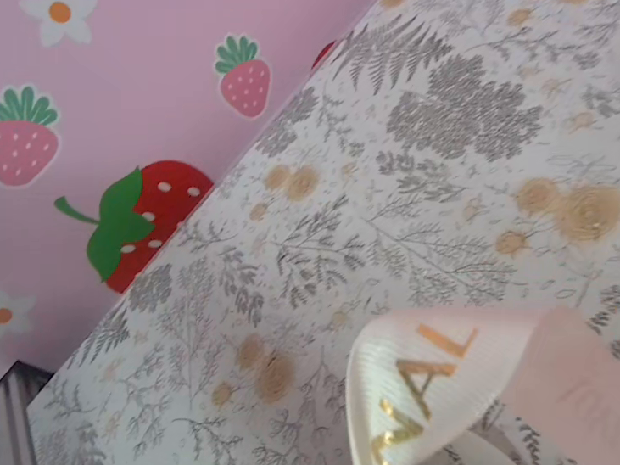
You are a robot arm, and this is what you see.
camera distance: the surface at (527,188) less than the surface at (482,50)?
Options: Yes | No
-> Yes
Compute the depth of the surface at (417,220) in camera coordinates.
Options: 36 inches | 9 inches | 4 inches | 18 inches
-> 18 inches
Is the surface at (190,404) in excess of 12 inches from the lens?
Options: No | Yes
-> Yes
Find out if the surface at (378,334) is farther than 2 inches from the camera
Options: No | Yes
-> Yes
